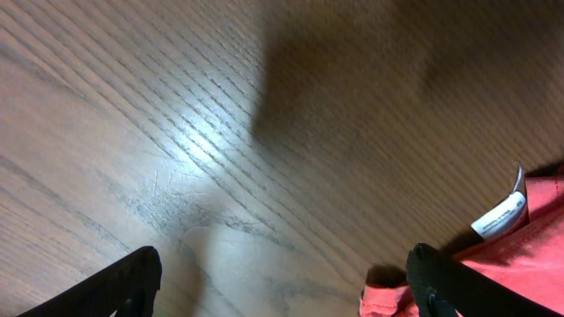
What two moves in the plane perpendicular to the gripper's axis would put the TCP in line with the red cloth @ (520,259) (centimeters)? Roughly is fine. right by 13 and down by 4
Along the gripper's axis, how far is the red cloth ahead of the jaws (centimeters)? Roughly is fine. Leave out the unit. 4
